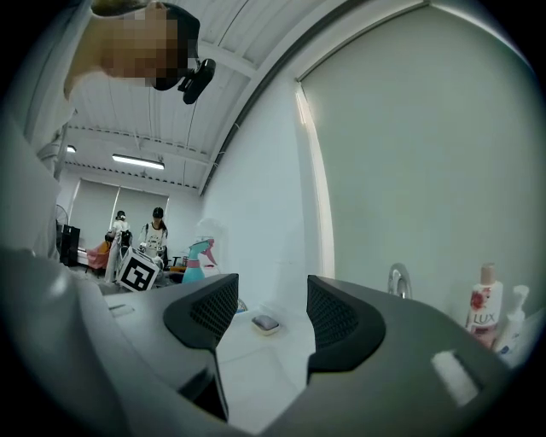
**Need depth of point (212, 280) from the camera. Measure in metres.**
Around 0.077 metres.

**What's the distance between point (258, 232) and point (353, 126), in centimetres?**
roughly 74.3 centimetres

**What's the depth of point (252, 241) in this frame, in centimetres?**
77.6 centimetres.

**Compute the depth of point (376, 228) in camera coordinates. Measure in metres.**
It's about 0.379 metres away.

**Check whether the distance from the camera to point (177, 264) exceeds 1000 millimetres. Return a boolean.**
true

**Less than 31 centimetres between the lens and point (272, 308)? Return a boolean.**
false

